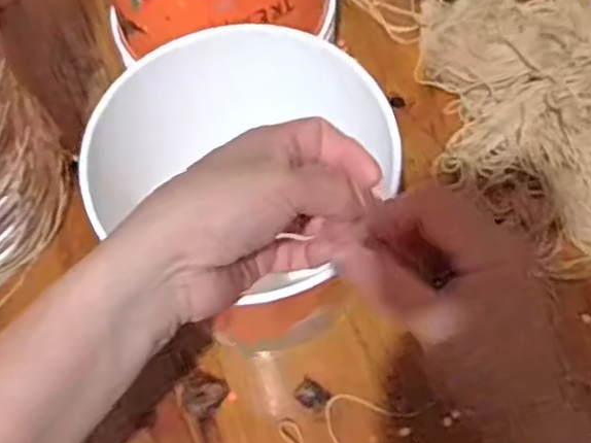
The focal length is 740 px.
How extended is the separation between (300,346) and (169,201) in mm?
197

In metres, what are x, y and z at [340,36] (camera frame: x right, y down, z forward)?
(0.035, -0.143, 0.579)

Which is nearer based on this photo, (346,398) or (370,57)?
(346,398)

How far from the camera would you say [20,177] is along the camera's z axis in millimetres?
462

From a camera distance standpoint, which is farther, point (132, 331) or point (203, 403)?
point (203, 403)

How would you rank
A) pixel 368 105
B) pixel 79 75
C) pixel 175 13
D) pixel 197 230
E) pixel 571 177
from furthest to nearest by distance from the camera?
1. pixel 79 75
2. pixel 571 177
3. pixel 175 13
4. pixel 368 105
5. pixel 197 230

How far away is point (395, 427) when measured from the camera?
0.450m

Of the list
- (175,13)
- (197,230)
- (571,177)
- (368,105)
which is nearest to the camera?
(197,230)

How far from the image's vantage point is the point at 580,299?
1.553 ft

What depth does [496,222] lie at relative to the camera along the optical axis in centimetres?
48.9

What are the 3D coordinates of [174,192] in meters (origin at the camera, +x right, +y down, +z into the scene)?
(-0.049, -0.012, 0.300)

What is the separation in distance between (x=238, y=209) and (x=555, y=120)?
0.281 m

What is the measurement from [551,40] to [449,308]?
8.00 inches

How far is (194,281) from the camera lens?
29.7cm

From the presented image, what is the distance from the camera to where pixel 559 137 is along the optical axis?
492 mm

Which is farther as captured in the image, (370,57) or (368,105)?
(370,57)

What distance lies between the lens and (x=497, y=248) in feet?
1.590

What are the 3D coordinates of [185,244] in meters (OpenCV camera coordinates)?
(-0.043, 0.009, 0.292)

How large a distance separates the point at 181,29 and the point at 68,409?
9.73 inches

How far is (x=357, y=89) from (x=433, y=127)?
15.9 centimetres

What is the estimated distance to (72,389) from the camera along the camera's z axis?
28.9 cm

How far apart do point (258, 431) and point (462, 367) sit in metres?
0.134

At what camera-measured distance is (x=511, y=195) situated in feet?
1.642
